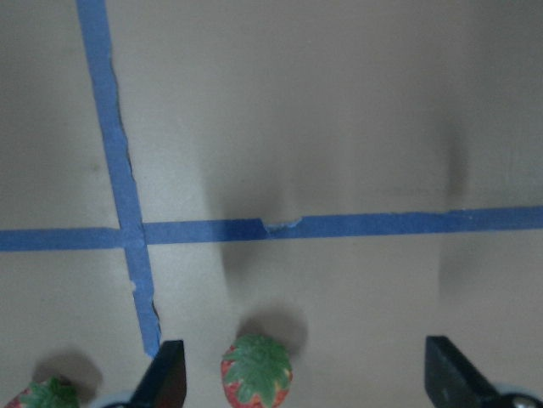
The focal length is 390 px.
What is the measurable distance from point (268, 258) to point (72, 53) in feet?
0.349

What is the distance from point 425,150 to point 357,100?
32 mm

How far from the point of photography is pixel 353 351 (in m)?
0.180

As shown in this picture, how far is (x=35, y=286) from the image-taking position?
173mm

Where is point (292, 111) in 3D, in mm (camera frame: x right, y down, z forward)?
(7, -34, 144)

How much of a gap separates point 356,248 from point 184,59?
0.323ft

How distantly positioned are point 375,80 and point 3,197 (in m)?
0.152

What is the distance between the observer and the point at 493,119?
143 millimetres

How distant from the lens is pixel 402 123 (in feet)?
0.475

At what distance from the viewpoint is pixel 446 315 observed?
0.564 feet

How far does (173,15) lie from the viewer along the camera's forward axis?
0.442 ft

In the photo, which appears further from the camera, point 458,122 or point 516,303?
point 516,303

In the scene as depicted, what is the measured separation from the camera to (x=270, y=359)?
15.9cm

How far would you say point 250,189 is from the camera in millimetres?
155

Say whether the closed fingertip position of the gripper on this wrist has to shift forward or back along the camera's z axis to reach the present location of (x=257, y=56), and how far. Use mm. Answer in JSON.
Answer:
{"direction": "back", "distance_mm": 22}

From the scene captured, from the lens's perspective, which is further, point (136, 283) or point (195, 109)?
point (136, 283)

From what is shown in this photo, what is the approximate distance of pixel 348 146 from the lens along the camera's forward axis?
148 mm

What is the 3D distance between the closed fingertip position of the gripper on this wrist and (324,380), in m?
0.038

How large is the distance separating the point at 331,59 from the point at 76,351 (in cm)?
17.0

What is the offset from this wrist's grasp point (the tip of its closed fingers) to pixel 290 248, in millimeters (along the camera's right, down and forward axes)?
(-5, -40, 3)

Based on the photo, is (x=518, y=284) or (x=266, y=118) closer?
(x=266, y=118)

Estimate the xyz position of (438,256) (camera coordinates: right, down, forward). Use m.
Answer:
(0.068, 0.021, 0.162)

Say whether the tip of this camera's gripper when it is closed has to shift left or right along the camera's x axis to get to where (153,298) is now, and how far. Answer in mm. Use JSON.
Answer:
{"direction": "left", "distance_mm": 65}

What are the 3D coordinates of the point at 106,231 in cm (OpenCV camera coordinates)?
(-6.9, 1.1, 16.3)
